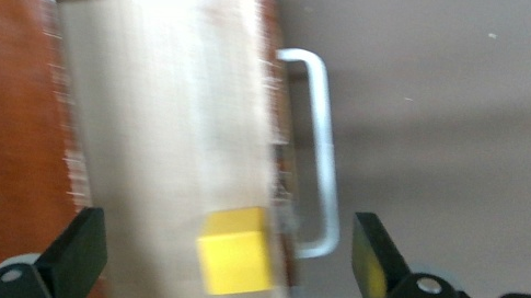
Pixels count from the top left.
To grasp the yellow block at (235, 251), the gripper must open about 51mm.
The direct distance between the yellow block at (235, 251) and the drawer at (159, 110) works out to 122mm.
